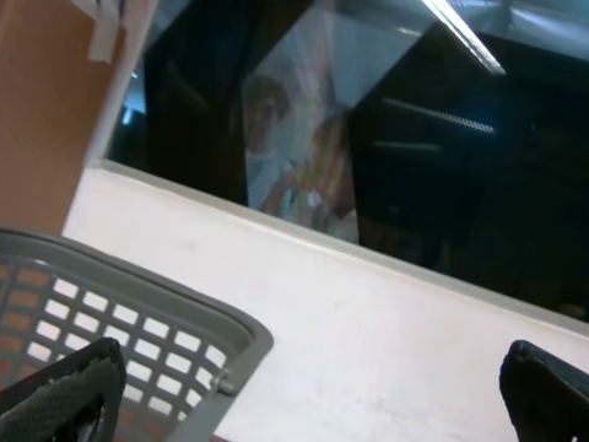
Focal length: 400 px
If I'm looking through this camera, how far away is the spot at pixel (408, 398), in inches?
24.3
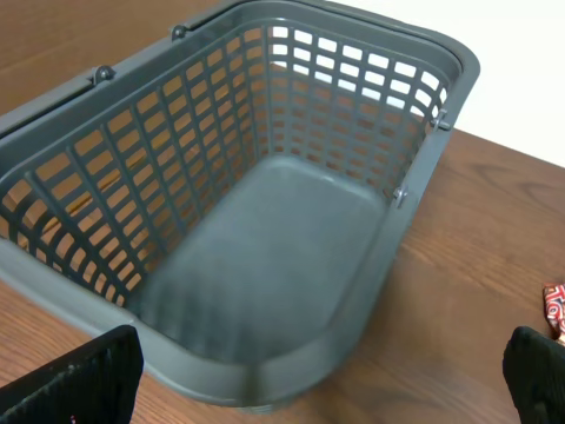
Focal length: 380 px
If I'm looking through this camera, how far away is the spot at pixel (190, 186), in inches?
19.9
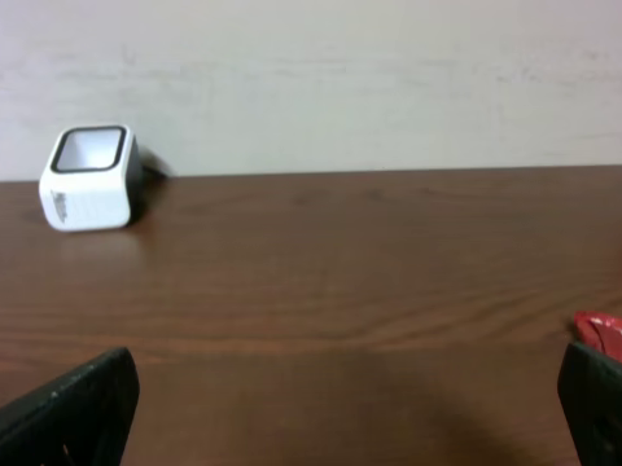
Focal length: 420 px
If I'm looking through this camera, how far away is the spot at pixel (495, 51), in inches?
21.4
